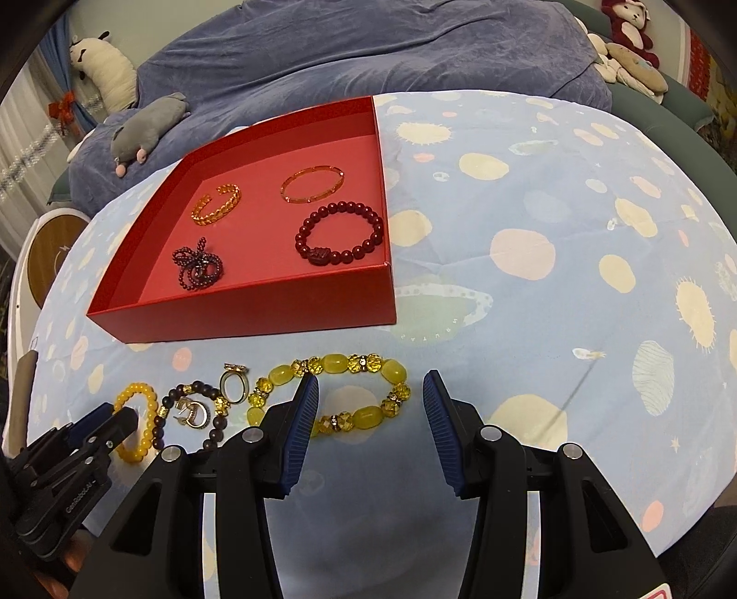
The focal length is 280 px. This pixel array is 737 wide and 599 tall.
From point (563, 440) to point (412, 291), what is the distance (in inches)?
4.65

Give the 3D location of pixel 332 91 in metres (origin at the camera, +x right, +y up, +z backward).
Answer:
(-0.112, 0.640, -0.653)

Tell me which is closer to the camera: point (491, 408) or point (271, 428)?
point (271, 428)

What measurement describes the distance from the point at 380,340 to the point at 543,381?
3.54 inches

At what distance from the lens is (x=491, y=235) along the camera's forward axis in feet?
0.58

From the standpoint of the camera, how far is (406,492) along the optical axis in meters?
0.11

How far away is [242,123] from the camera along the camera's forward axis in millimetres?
685

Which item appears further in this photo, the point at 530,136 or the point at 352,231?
the point at 530,136

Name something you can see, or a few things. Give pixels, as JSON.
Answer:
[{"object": "chunky yellow glass-bead bracelet", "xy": [330, 396]}]

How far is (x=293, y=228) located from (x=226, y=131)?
2.626 ft

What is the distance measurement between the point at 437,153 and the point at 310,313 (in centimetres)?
20.3

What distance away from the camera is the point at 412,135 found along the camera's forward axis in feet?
0.87

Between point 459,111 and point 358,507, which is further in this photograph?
point 459,111

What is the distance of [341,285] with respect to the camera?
12.3 centimetres

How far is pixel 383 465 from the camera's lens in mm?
119

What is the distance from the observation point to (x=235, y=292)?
12.5cm

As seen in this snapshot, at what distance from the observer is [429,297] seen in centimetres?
16.1

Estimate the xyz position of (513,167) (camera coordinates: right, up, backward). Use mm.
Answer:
(132, 132, -216)
